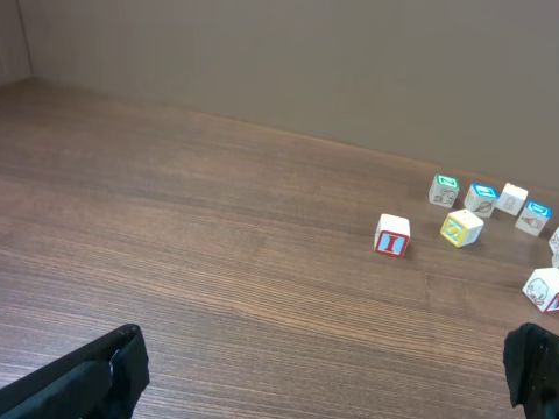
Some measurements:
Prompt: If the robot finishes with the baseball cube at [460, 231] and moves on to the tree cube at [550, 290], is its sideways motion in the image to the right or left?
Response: right

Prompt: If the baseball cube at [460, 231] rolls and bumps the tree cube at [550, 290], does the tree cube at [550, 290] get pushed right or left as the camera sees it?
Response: right

